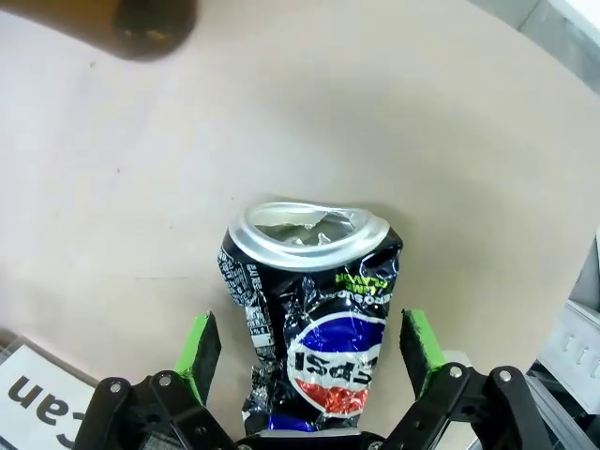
Of the spot at pixel (199, 429) and the spot at pixel (217, 93), the one farther from the camera is the spot at pixel (217, 93).
Seen from the camera, the spot at pixel (480, 127) lies at a depth of 0.15 m.
From the spot at pixel (199, 429) to the spot at pixel (363, 391) it is 0.08 m.
From the look of it, the spot at pixel (363, 391) is 0.13 m from the camera.
